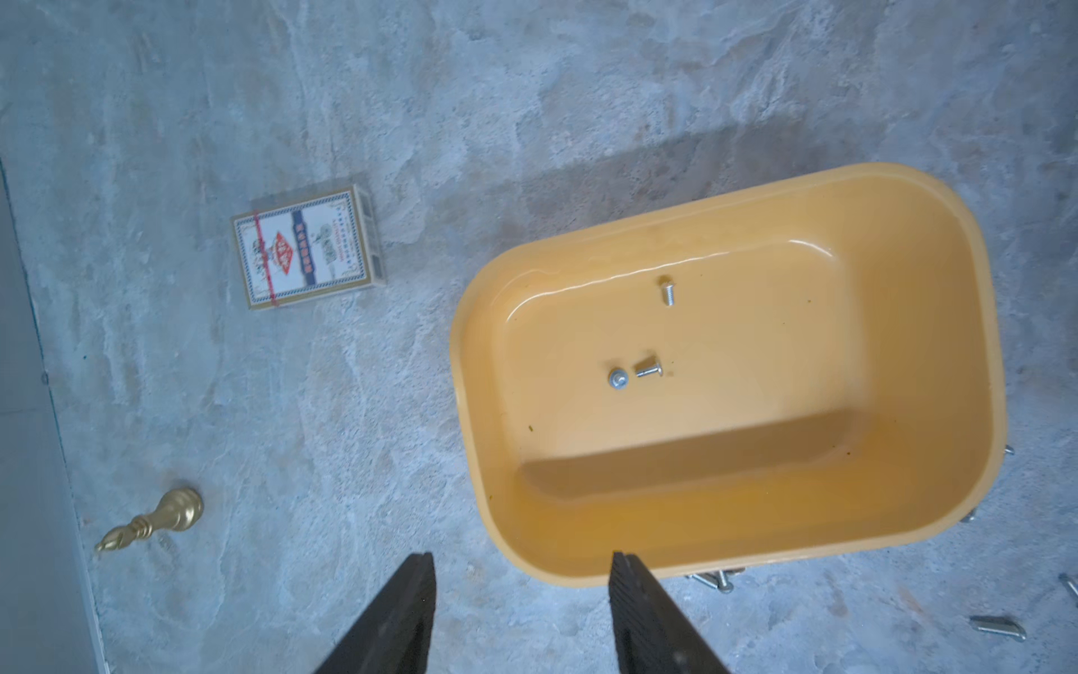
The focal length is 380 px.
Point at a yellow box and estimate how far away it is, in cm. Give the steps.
Position in the image: (958, 279)
Edges: (690, 203), (776, 562)
Apparent size = sqrt((776 - 690)^2 + (562 - 203)^2) = 369 px
True size: about 16.2 cm
Depth = focal length * true size / apparent size = 380 * 16.2 / 369 = 16.7 cm
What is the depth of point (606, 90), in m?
0.23
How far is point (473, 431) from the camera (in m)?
0.19
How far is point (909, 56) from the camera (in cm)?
21.3
